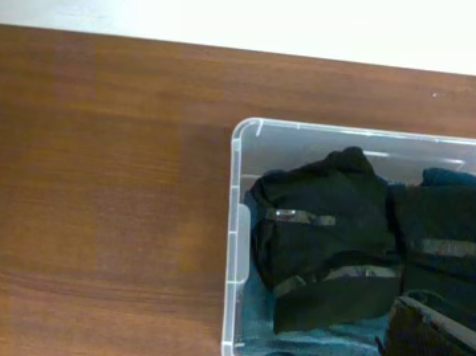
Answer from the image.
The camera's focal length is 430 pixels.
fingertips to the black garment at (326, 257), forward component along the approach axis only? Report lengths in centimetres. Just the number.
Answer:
29.1
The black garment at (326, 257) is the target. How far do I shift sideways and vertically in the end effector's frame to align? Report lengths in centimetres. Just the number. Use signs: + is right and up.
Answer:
(+14.9, -20.4)
